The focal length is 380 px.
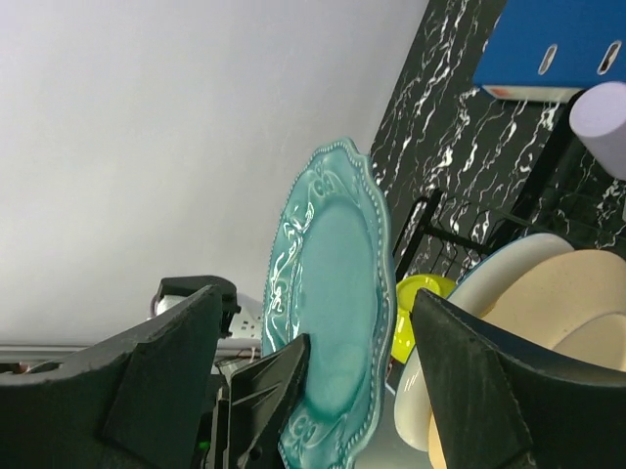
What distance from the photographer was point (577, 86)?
20.09 inches

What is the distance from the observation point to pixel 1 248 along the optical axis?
2.238 feet

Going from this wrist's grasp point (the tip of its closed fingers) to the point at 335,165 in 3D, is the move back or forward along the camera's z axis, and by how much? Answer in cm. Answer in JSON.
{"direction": "forward", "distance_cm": 8.7}

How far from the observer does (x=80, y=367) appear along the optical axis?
0.07 m

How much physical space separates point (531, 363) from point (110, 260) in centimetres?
84.5

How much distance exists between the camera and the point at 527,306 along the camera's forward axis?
0.733 ft

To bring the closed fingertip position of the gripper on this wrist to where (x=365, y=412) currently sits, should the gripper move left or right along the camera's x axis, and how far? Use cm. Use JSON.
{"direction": "right", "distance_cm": 2.2}

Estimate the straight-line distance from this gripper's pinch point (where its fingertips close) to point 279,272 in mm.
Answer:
176

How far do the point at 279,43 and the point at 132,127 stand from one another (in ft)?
1.09

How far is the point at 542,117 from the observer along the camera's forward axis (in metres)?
0.61

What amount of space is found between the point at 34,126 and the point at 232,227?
403 mm

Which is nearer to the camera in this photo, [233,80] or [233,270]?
[233,80]

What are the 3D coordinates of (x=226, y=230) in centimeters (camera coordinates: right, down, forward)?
(-20.5, -1.9, 87.2)

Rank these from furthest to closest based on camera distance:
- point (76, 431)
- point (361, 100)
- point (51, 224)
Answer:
point (361, 100)
point (51, 224)
point (76, 431)

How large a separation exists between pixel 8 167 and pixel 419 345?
2.547ft

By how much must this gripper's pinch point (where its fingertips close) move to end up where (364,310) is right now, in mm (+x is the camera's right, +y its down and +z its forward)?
(27, 18, 51)

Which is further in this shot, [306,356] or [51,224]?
[51,224]

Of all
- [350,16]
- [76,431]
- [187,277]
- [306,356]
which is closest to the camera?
[76,431]

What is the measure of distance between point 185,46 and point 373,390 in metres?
0.73

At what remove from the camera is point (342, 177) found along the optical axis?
230 mm

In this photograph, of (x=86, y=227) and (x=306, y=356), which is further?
(x=86, y=227)

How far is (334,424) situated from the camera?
8.30 inches

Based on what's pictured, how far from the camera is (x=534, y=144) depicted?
2.015ft

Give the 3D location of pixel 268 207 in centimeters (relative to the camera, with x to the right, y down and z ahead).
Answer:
(-11.3, -7.3, 89.8)

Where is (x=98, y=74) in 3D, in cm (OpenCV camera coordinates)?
(-37.7, -28.3, 65.3)

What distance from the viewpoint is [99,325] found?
2.683 ft

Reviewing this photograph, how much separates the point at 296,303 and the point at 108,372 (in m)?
0.24
